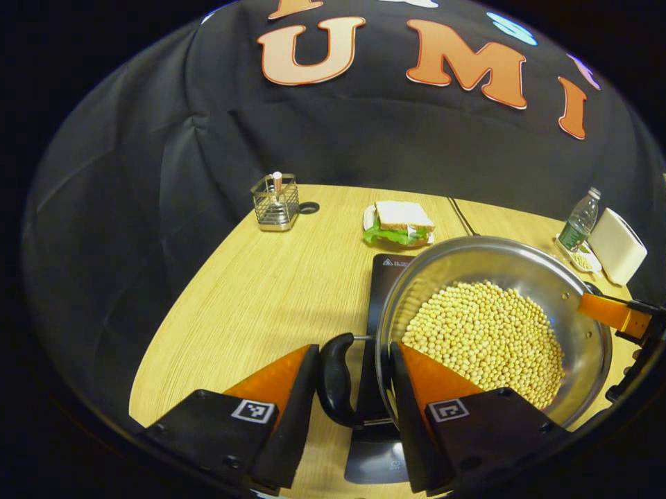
> Is the pale wooden table located at (252,291) or is point (184,154) the farther one from the camera? Answer in JSON.
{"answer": "point (184,154)"}
> Which lies at the greater depth: point (211,258) or point (466,180)? Answer in JSON.
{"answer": "point (466,180)"}
> In this image, which is closer: point (336,276) or the white plate located at (370,220)? Answer in JSON.
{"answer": "point (336,276)"}
